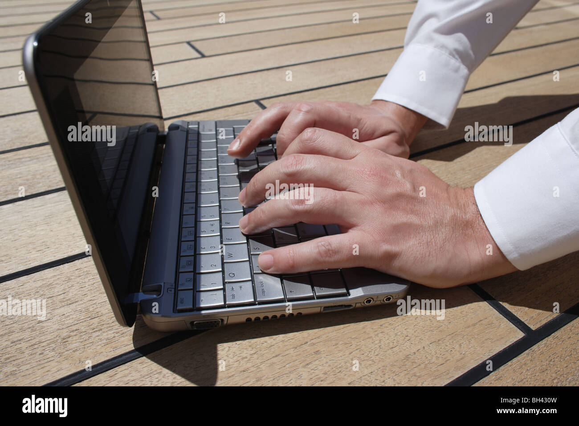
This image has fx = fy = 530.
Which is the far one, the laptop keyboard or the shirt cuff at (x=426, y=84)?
the shirt cuff
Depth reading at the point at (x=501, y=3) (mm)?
about 591 mm
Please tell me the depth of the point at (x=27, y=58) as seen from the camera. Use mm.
about 279 mm
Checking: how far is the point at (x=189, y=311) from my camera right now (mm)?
about 369 mm
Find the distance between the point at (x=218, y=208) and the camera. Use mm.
about 463 mm
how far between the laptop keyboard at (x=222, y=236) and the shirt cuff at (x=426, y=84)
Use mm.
about 326 mm
